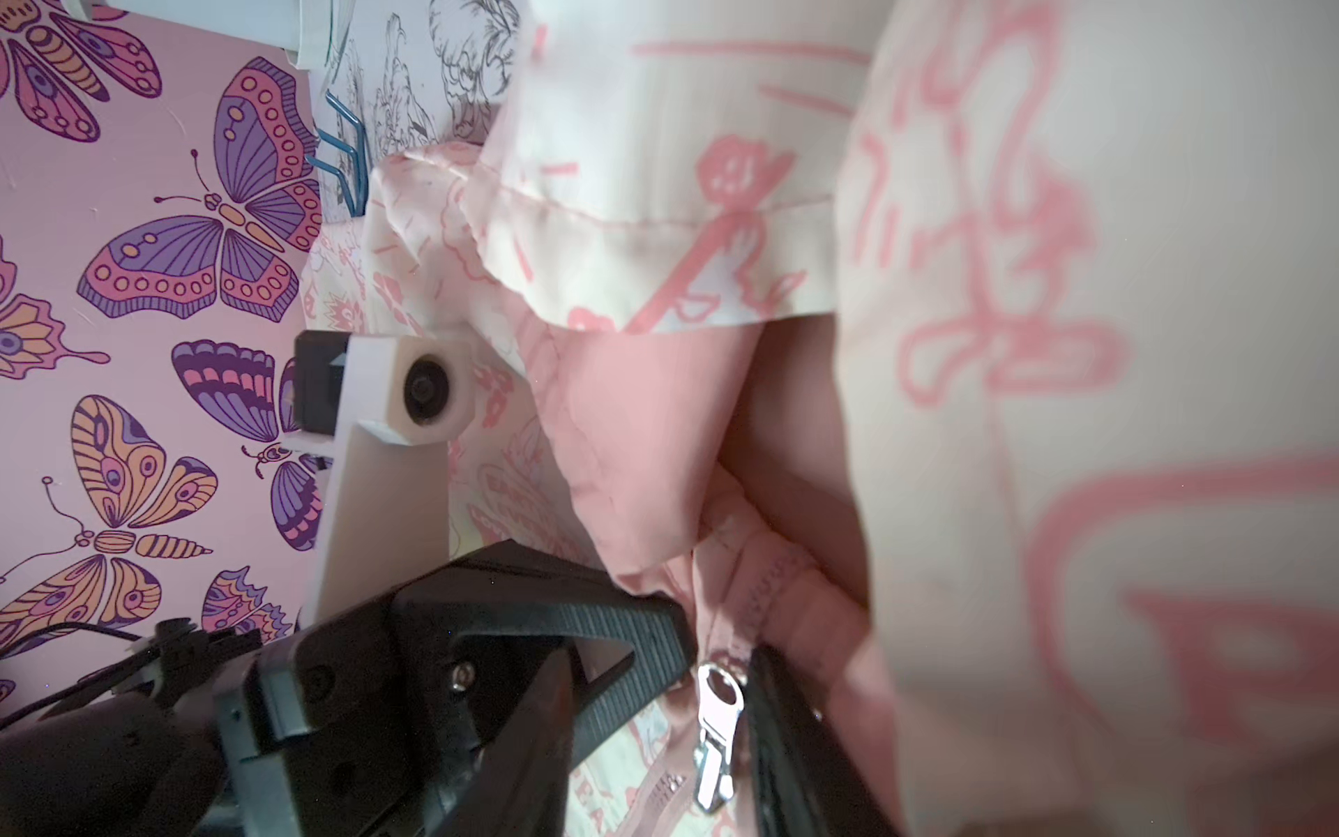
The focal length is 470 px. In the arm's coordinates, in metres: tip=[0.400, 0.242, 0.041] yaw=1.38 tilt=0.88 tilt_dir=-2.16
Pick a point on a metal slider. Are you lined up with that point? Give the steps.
Metal slider: pixel (718, 684)
Spot straight below the gripper: (688, 661)
Gap right in the picture ≈ -0.003 m
Gap up in the picture ≈ -0.013 m
Picture right, in the arm's axes = (cos(yaw), sin(yaw)) = (cos(1.38), sin(1.38)) = (0.190, 0.982)
Picture up, in the arm's axes = (-sin(yaw), cos(yaw)) = (-0.982, 0.190)
Move = gap right × picture right + gap up × picture up = -0.003 × (0.190, 0.982) + (-0.013) × (-0.982, 0.190) = (0.012, -0.005) m
New position = tip + move = (0.400, 0.242) + (0.012, -0.005) = (0.412, 0.237) m
Length of the move = √(0.012² + (-0.005)²) = 0.013 m
Lined up (within 0.02 m)? 0.013 < 0.02, so yes
